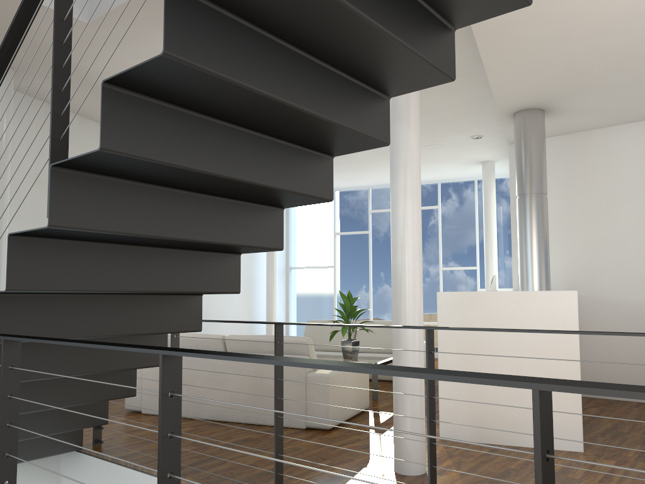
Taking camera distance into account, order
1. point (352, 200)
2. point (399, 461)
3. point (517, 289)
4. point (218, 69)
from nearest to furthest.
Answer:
point (218, 69) < point (399, 461) < point (517, 289) < point (352, 200)

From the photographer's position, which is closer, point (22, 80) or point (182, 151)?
point (182, 151)

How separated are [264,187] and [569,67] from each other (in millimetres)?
2494

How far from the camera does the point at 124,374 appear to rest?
2.71 meters

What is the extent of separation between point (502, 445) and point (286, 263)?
5757mm

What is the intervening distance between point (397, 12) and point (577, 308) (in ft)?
6.88

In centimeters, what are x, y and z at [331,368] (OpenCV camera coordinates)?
(1, 16, 79)

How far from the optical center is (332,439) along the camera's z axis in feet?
10.5

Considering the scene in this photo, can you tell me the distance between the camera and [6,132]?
382 cm

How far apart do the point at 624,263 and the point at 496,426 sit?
216 cm

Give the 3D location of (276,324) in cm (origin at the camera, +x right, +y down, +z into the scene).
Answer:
(-19, 28, 229)

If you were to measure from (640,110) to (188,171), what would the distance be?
389 cm

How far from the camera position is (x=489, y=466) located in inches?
105

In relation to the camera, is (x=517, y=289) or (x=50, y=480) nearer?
(x=50, y=480)

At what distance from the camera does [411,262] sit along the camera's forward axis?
2621mm

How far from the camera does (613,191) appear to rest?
4.52 meters

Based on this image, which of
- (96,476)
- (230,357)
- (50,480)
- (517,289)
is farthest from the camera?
(517,289)

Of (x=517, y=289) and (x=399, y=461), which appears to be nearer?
(x=399, y=461)

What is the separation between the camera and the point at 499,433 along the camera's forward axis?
308 cm

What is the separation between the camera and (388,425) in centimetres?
355

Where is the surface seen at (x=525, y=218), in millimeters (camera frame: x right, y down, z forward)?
(1486, -275, 4084)

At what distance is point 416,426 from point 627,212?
2.97 meters

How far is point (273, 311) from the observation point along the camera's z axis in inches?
294
